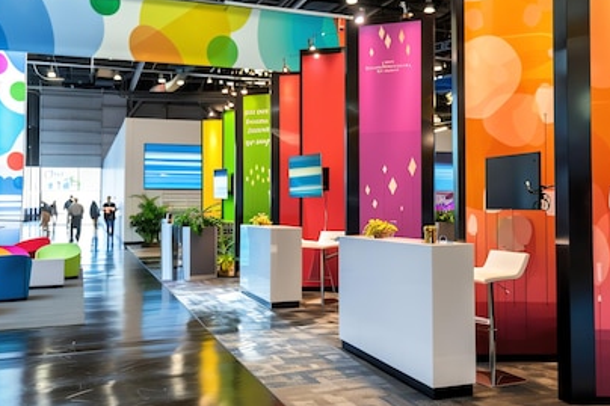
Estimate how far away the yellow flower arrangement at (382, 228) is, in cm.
503.9
